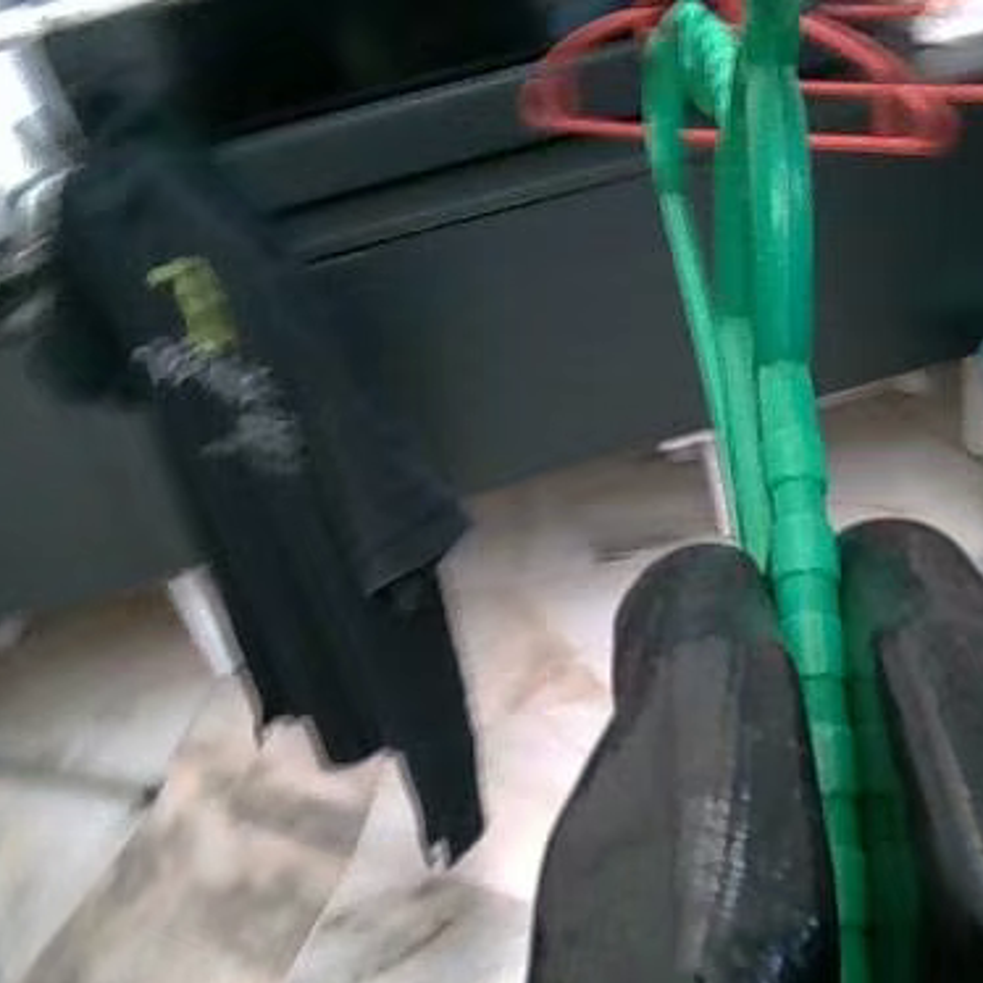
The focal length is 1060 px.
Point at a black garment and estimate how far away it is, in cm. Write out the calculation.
Position in the image: (300, 537)
Endpoints: (82, 170), (480, 805)
Apparent span = √((480 − 82)² + (805 − 170)²) = 749 px
Physical span ≈ 56.9 cm
Depth = focal length × physical span ÷ apparent span = 1060 × 56.9 ÷ 749 = 80.5 cm
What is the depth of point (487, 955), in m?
1.002
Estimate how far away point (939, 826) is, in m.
0.061
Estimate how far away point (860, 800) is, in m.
0.073
